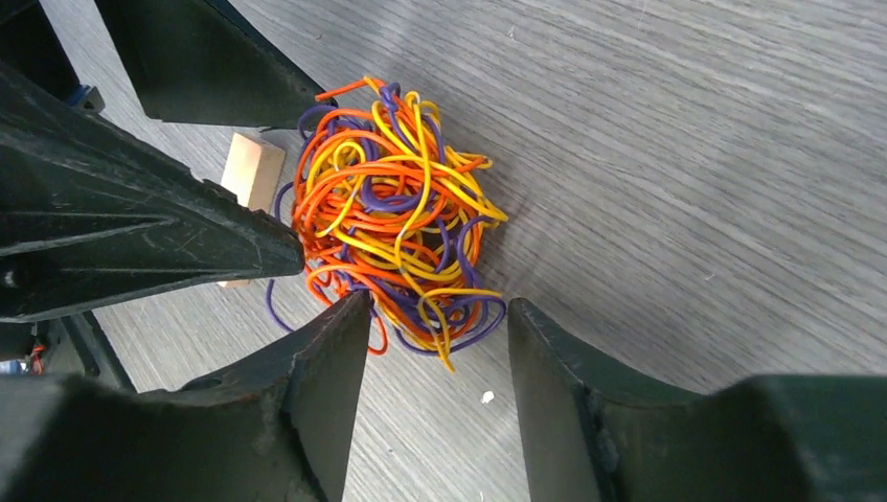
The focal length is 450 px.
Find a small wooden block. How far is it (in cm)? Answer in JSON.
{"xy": [253, 166], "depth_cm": 21.6}
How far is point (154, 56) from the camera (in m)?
0.161
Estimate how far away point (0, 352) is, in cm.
34.5
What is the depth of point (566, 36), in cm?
15.0
